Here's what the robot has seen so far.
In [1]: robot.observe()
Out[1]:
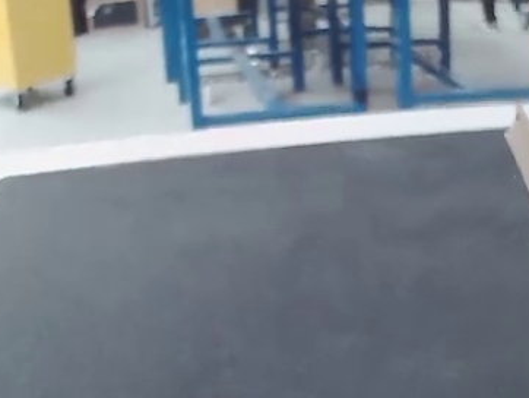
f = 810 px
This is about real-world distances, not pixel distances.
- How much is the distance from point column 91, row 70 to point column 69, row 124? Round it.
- 1.4 meters
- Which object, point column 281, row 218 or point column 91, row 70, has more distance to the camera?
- point column 91, row 70
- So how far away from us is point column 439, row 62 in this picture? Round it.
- 4.6 meters
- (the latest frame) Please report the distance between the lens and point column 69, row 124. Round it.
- 4.4 meters
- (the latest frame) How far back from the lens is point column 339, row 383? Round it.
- 0.5 meters
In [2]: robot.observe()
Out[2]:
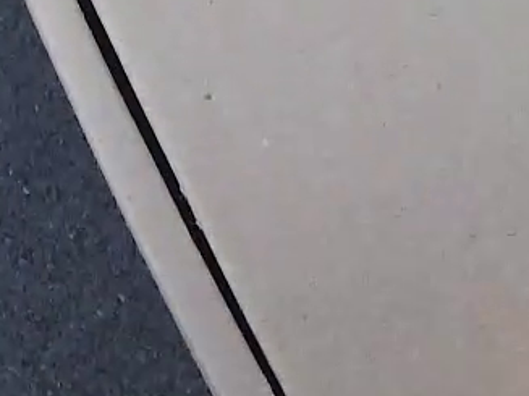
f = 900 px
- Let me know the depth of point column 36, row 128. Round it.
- 0.2 meters
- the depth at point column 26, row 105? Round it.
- 0.2 meters
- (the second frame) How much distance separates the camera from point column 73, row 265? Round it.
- 0.2 meters
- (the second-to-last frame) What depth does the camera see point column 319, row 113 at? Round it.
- 3.5 meters
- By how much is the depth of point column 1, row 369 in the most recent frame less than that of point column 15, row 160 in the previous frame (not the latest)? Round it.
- 0.9 meters
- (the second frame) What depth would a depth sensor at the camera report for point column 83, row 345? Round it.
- 0.2 meters
